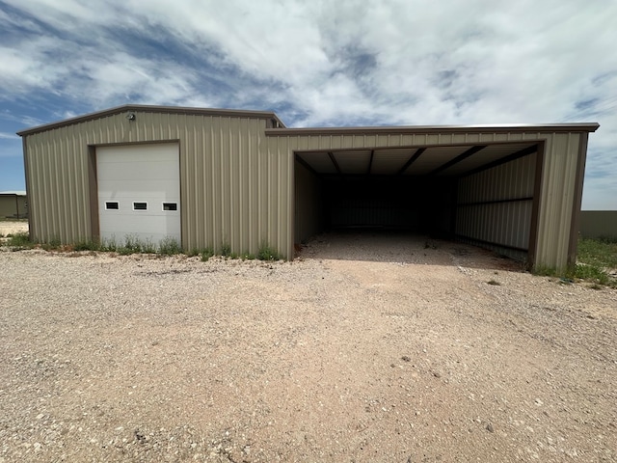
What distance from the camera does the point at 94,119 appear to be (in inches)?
352

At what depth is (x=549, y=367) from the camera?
277 centimetres

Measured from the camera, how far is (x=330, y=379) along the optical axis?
2.50 metres

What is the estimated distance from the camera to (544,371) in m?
2.68

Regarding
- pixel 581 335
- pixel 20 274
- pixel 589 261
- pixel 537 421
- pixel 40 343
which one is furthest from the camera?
pixel 589 261

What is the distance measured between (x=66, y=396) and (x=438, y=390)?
9.59 ft

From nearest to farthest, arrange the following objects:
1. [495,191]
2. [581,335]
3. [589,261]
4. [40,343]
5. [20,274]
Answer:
1. [40,343]
2. [581,335]
3. [20,274]
4. [589,261]
5. [495,191]

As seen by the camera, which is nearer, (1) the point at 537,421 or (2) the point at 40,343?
(1) the point at 537,421

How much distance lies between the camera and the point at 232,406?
213 cm

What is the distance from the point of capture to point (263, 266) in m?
7.04

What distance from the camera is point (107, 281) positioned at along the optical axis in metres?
5.51

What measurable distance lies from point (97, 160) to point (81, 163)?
515mm

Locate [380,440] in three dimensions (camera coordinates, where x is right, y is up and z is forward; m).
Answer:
(0.47, -1.35, 1.86)

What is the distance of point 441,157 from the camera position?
9484 millimetres

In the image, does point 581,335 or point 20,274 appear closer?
point 581,335

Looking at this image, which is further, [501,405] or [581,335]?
[581,335]

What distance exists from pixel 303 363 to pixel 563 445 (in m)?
1.91

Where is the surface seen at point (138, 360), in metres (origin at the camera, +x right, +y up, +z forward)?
(-1.61, -1.22, 2.72)

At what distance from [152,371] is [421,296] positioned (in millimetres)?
4077

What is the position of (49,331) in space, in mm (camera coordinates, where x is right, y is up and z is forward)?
(-2952, -1138, 3273)

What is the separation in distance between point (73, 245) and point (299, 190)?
303 inches

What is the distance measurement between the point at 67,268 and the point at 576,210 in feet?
38.0

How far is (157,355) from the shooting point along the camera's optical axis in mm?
2812
